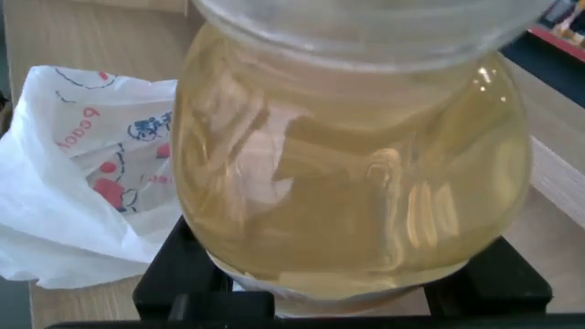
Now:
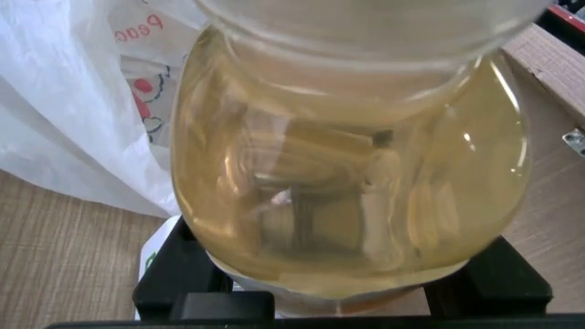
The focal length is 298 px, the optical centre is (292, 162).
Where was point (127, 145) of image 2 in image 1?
[121, 239]
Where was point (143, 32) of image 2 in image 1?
[85, 127]
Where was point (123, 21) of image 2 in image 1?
[65, 128]
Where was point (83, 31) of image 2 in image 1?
[49, 175]
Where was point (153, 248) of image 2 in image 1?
hidden
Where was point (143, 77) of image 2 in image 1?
[104, 161]
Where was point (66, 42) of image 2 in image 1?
[42, 190]
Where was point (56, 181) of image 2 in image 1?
[86, 281]
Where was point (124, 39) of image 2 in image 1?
[75, 141]
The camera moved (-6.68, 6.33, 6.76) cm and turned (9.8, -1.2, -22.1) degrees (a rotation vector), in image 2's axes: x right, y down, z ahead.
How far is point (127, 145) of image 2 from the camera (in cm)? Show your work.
Same point in image 1: (121, 239)
Lens distortion: small
With the camera's turn undone = (121, 239) rotated by (-9.8, 1.2, 22.1) degrees = (96, 221)
Shift in y = 221 − 145 = 76 px
Pixels from centre = 221 − 162 = 59 px
Depth = (focal length × move down − pixels from centre × move ahead) / shift = (298 × 6.33 − 59 × 6.76) / 76 = (1886.34 − 398.84) / 76 = 1487.5 / 76 = 19.6 cm
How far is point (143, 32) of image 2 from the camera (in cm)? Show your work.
Same point in image 1: (85, 127)
Lens distortion: small
With the camera's turn undone = (85, 127) rotated by (-9.8, 1.2, 22.1) degrees = (117, 106)
Shift in y = 106 − 32 = 74 px
Pixels from centre = 106 − 162 = -56 px
Depth = (focal length × move down − pixels from centre × move ahead) / shift = (298 × 6.33 − (-56) × 6.76) / 74 = (1886.34 − (-378.56)) / 74 = 2264.9 / 74 = 30.6 cm
